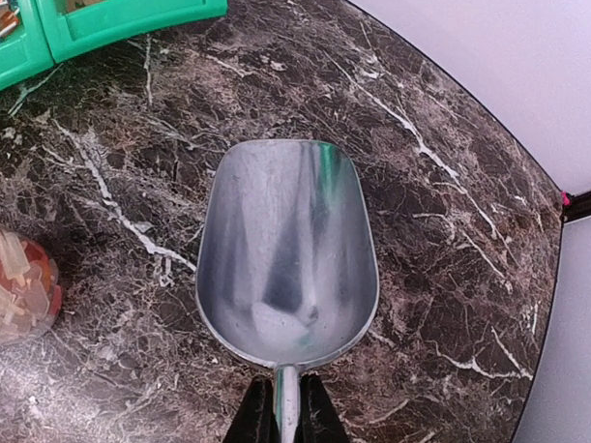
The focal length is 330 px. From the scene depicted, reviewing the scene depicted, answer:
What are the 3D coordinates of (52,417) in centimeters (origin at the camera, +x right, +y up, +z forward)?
(-17.4, -14.3, 16.5)

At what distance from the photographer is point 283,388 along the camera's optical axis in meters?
0.080

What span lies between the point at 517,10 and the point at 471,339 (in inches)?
14.95

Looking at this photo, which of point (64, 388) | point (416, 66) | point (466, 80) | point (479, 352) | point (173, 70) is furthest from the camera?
point (466, 80)

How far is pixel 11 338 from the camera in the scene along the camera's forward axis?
0.451ft

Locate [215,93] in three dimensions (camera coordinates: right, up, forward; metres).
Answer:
(-0.069, 0.112, 0.269)

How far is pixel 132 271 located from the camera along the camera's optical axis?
0.702 ft

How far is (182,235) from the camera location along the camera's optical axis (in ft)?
0.760

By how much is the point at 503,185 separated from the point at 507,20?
209 mm

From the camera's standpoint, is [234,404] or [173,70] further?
[173,70]

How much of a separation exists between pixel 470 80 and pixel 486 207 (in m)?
0.191

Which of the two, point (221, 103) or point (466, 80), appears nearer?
point (221, 103)

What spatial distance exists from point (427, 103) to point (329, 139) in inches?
5.91

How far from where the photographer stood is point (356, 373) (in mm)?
246

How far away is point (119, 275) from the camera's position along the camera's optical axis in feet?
0.689

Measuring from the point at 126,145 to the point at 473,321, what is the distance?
0.360 metres

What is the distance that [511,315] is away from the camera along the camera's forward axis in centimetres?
31.6

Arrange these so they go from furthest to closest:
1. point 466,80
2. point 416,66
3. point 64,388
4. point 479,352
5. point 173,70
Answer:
point 466,80 → point 416,66 → point 479,352 → point 173,70 → point 64,388

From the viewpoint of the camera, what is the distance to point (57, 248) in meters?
0.199

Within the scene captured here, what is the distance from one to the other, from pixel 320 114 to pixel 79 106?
21.6 centimetres

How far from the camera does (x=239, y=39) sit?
292mm

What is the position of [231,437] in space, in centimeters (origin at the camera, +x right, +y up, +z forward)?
(-1.4, -4.7, 6.1)

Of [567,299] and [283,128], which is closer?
[283,128]
